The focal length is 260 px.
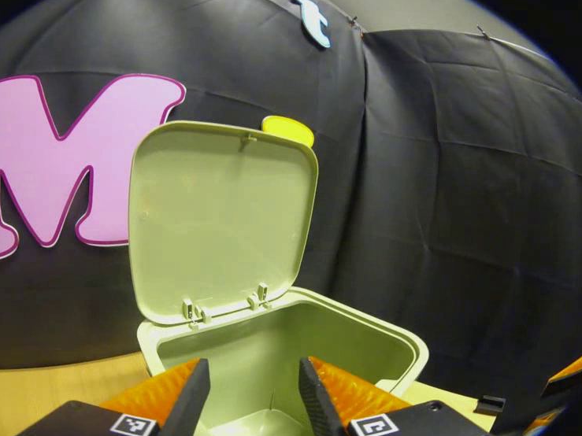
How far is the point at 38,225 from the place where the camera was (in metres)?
0.21

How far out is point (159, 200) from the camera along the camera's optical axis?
180 millimetres

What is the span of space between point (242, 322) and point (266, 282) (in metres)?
0.06

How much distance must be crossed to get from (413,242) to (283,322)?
53.6 cm

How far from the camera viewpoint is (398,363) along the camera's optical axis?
18.6cm

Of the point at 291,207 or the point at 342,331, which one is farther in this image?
the point at 291,207

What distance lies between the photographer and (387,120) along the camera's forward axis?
0.73 meters

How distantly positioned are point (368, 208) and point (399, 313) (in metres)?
0.37

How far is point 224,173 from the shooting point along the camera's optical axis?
0.702ft

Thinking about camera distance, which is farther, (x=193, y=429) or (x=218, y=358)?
(x=218, y=358)

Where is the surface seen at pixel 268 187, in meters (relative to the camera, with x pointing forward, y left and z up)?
(0.253, 0.022, 0.035)

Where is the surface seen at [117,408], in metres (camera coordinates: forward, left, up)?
(0.052, 0.064, -0.083)

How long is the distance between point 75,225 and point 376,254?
0.73 metres

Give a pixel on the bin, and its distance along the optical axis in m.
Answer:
[266, 353], 0.285 m

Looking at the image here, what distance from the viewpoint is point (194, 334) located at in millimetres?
205

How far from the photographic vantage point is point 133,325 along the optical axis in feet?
1.14

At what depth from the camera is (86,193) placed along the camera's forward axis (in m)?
0.26

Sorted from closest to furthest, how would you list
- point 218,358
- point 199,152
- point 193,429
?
point 193,429 → point 199,152 → point 218,358
